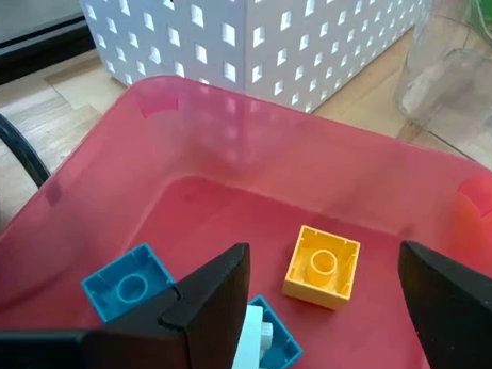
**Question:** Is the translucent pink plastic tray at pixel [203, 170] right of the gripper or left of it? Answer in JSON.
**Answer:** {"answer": "left"}

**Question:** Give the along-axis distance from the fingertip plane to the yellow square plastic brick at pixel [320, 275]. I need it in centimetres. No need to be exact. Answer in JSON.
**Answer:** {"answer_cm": 5}

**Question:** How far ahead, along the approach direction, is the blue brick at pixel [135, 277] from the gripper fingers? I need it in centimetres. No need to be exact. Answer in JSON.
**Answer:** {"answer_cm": 4}

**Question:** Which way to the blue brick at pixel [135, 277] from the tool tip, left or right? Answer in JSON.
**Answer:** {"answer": "left"}

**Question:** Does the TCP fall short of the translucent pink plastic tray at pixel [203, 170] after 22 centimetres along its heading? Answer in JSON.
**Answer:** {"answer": false}

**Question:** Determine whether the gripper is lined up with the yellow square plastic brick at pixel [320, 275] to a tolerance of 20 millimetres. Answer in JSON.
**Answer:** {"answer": false}

